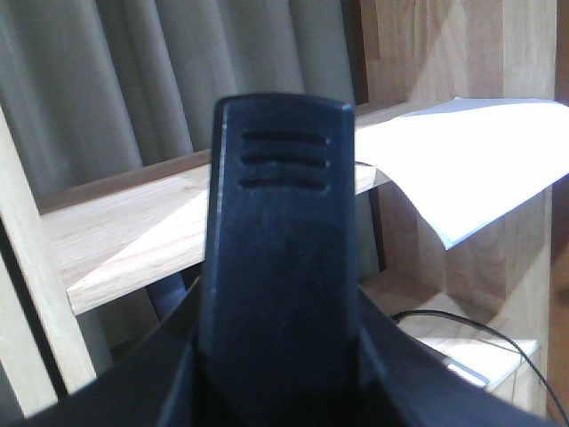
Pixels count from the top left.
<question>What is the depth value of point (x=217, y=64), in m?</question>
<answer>0.670 metres</answer>
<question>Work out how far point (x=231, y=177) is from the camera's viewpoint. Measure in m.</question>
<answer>0.088 metres</answer>
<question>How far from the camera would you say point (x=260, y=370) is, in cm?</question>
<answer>8.1 centimetres</answer>
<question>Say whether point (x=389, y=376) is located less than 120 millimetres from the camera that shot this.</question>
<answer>yes</answer>
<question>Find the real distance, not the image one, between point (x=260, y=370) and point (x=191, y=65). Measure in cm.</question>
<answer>62.7 centimetres</answer>
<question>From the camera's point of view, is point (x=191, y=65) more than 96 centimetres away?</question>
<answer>no</answer>
